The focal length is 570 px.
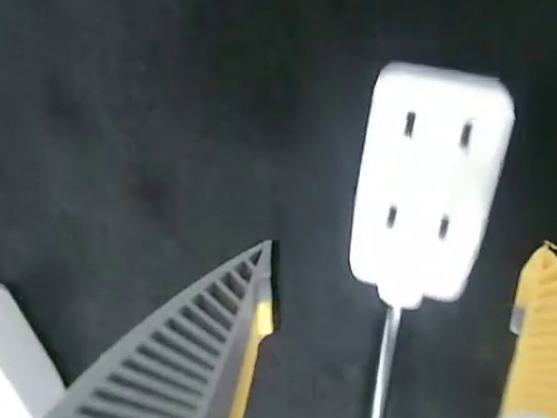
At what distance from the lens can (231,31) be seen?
0.465ft

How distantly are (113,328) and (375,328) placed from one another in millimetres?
79

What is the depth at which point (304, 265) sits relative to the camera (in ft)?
0.525

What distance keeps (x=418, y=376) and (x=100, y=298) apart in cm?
9.7

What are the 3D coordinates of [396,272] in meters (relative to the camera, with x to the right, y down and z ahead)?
(0.031, 0.017, 0.151)

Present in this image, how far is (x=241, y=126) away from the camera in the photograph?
0.492 ft

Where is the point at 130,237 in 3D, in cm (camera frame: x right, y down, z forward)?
(-4.3, 0.8, 16.7)

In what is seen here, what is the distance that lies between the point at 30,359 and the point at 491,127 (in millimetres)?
147

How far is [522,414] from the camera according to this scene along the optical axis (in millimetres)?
82

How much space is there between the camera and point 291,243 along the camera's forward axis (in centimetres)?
15.9

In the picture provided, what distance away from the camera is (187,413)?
8.5 centimetres

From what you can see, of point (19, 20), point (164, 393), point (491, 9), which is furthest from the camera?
point (19, 20)

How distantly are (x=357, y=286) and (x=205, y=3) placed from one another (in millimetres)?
86

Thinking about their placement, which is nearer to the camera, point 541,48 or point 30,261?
point 541,48

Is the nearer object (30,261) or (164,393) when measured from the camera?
(164,393)

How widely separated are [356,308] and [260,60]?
0.241 ft

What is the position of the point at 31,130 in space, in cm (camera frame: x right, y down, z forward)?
(-6.8, -2.2, 16.1)

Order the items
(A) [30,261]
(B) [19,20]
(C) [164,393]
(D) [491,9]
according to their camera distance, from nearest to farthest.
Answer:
(C) [164,393] → (D) [491,9] → (B) [19,20] → (A) [30,261]

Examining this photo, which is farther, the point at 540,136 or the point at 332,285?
the point at 332,285

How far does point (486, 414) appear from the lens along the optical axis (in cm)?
16.5

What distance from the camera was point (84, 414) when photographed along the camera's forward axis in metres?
0.084

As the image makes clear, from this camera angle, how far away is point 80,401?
0.086 metres
